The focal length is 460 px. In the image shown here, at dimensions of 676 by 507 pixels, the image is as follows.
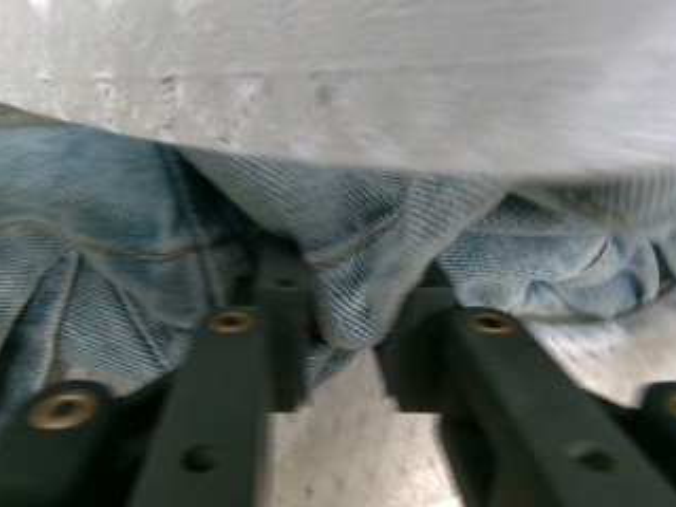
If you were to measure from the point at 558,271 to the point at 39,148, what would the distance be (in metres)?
0.13

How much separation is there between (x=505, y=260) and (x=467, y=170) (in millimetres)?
47

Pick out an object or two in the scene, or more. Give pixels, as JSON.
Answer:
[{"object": "white mesh", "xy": [334, 72]}]

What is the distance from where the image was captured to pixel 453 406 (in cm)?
7.7

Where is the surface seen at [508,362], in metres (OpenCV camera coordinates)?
(0.023, 0.015, 0.065)

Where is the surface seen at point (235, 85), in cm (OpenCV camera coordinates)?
(-1.7, -2.8, 7.6)

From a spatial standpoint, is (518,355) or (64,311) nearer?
(518,355)

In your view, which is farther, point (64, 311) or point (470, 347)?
point (64, 311)

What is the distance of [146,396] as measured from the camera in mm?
64

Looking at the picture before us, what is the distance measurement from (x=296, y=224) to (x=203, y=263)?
0.02 m

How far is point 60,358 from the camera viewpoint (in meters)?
0.10

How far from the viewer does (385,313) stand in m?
0.09

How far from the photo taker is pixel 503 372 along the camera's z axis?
6.3 cm

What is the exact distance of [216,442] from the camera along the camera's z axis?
0.05 meters

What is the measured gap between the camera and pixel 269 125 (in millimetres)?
79

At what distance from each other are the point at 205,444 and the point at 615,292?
14.4 cm

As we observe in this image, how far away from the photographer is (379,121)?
7.7cm
